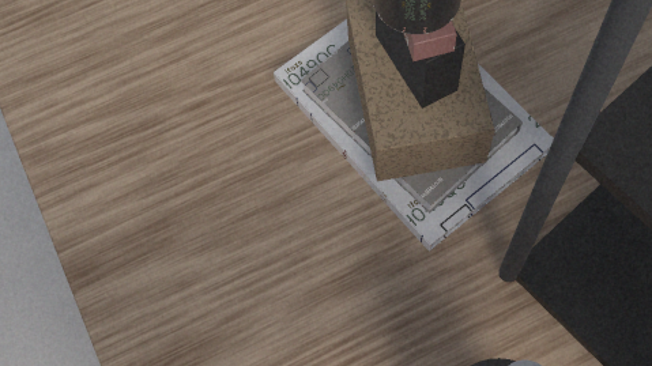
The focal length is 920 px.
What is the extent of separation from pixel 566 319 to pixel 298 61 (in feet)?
1.150

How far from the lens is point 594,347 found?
2.561 feet

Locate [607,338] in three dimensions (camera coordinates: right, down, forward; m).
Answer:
(0.244, 0.134, 0.783)

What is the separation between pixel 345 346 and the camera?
0.808 m

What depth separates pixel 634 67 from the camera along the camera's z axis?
2.930 ft

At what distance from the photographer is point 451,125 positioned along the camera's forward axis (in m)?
0.760

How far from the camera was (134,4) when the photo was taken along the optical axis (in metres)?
0.952

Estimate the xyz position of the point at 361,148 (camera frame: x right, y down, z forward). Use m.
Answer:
(0.033, -0.032, 0.857)

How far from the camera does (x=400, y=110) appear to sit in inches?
30.23

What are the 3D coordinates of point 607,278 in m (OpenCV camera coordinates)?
(0.250, 0.084, 0.802)

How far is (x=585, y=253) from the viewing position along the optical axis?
0.812 meters

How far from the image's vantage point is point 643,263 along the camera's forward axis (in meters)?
0.805

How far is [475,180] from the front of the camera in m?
0.839
